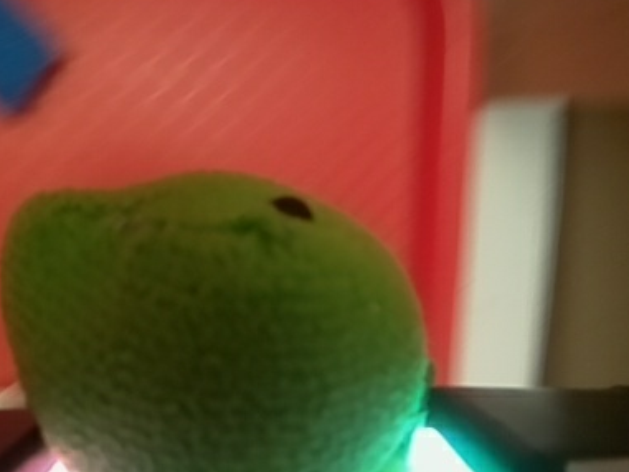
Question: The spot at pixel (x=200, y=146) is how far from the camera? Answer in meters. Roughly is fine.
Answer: 0.19 meters

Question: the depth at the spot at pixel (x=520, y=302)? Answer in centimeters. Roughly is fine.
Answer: 26 centimeters

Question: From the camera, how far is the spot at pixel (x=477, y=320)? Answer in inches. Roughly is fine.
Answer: 10 inches

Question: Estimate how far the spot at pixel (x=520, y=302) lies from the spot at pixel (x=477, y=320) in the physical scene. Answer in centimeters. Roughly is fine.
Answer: 2 centimeters

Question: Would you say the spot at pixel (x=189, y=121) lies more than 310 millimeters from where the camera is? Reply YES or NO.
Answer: NO

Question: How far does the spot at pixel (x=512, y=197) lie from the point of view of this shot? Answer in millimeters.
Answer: 246 millimeters

